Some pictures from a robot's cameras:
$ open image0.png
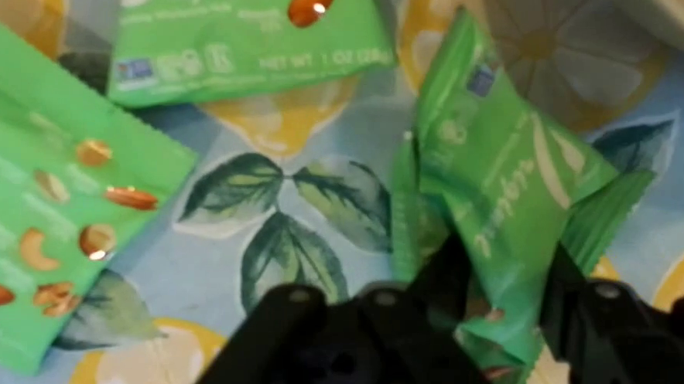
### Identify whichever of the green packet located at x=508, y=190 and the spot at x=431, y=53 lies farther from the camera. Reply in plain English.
Between the green packet located at x=508, y=190 and the spot at x=431, y=53, the more distant from the lens is the spot at x=431, y=53.

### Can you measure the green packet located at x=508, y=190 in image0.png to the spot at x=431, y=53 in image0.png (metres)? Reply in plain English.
Measured point to point, the green packet located at x=508, y=190 in image0.png and the spot at x=431, y=53 in image0.png are 0.057 meters apart.

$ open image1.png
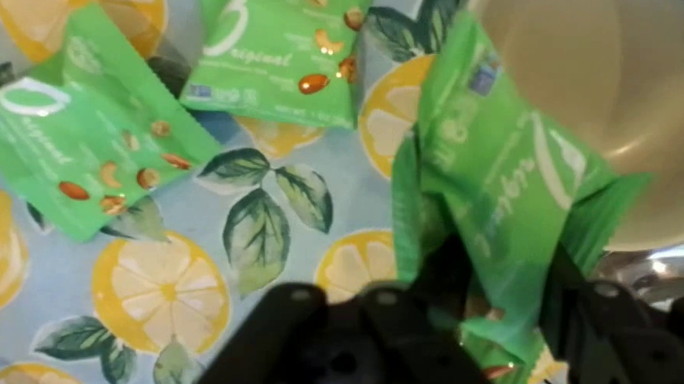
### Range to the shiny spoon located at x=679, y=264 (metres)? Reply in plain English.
The z-distance from the camera to the shiny spoon located at x=679, y=264 is 0.260 meters.

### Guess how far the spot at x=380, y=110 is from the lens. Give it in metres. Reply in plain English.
In this image, the depth of the spot at x=380, y=110 is roughly 0.285 meters.

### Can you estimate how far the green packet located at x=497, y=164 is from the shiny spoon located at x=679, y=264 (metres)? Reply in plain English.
The actual distance between the shiny spoon located at x=679, y=264 and the green packet located at x=497, y=164 is close to 0.176 meters.

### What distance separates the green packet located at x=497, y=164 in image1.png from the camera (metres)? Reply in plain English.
In camera coordinates, the green packet located at x=497, y=164 in image1.png has a depth of 0.142 meters.

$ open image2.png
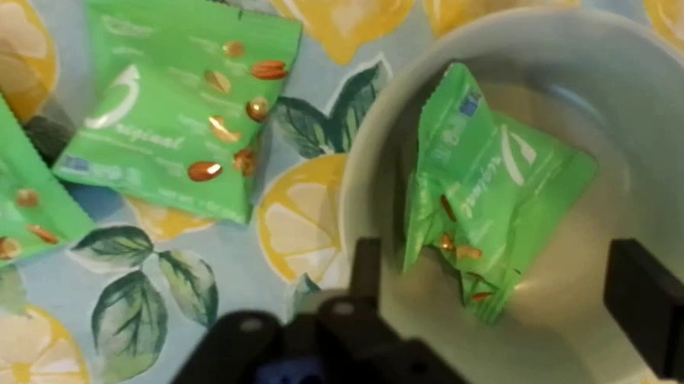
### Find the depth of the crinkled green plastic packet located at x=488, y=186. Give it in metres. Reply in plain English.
The camera is separated from the crinkled green plastic packet located at x=488, y=186 by 0.230 meters.

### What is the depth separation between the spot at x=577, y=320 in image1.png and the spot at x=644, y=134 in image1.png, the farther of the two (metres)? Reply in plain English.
Relative to the camera, the spot at x=644, y=134 in image1.png is deeper than the spot at x=577, y=320 in image1.png by 0.144 meters.

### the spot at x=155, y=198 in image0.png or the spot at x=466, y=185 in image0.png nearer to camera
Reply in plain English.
In the comparison between the spot at x=155, y=198 in image0.png and the spot at x=466, y=185 in image0.png, the closer to the camera is the spot at x=466, y=185 in image0.png.

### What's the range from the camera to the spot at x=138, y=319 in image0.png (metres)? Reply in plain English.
Along the camera's viewing axis, the spot at x=138, y=319 in image0.png is 0.200 meters out.

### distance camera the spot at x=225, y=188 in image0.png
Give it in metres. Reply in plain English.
The camera is separated from the spot at x=225, y=188 in image0.png by 0.190 meters.

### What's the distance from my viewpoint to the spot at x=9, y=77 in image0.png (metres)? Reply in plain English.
The spot at x=9, y=77 in image0.png sits 0.168 meters from the camera.

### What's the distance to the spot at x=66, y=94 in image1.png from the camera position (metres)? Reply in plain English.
The image puts the spot at x=66, y=94 in image1.png at a depth of 0.268 meters.

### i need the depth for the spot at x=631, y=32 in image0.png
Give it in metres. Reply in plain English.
The camera is separated from the spot at x=631, y=32 in image0.png by 0.170 meters.

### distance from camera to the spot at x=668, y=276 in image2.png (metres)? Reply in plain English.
The distance from the camera to the spot at x=668, y=276 in image2.png is 0.130 meters.

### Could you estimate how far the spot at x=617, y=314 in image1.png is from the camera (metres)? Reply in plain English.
The camera sees the spot at x=617, y=314 in image1.png at a depth of 0.113 meters.

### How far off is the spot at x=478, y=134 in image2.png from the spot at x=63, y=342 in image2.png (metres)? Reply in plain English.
The spot at x=478, y=134 in image2.png lies at a distance from the spot at x=63, y=342 in image2.png of about 0.222 meters.

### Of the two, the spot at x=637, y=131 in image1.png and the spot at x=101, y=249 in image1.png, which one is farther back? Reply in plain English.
Of the two, the spot at x=637, y=131 in image1.png and the spot at x=101, y=249 in image1.png, the farther is the spot at x=101, y=249 in image1.png.

